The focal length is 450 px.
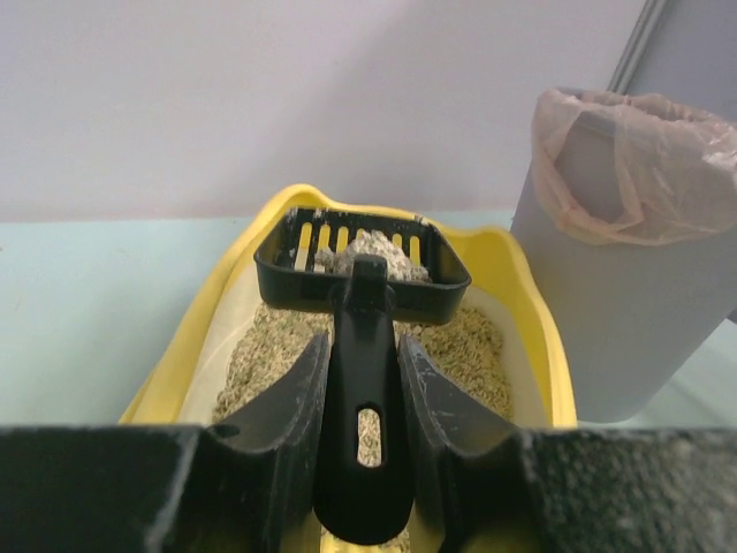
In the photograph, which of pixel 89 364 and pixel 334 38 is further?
pixel 334 38

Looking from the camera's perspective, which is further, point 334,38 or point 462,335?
point 334,38

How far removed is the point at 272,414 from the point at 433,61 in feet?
2.280

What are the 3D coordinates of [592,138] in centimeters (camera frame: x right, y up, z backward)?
(15.9, 10.2, -32.3)

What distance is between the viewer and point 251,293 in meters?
0.433

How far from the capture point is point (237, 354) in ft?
1.332

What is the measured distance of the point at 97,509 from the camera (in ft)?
0.113

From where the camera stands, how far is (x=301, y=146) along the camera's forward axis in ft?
2.154

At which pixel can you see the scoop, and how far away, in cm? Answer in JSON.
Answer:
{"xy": [361, 267], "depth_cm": 16.8}

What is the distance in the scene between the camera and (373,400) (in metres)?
0.114

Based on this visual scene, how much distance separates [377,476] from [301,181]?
2.071 ft

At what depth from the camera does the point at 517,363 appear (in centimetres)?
39.2

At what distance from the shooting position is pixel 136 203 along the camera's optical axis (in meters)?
0.597

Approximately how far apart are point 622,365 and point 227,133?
1.764 feet

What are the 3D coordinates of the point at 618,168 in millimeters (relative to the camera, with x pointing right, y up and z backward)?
(170, 77, -308)

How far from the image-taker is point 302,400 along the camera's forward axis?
94mm

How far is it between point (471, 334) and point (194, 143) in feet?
1.415

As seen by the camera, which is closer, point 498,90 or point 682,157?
point 682,157
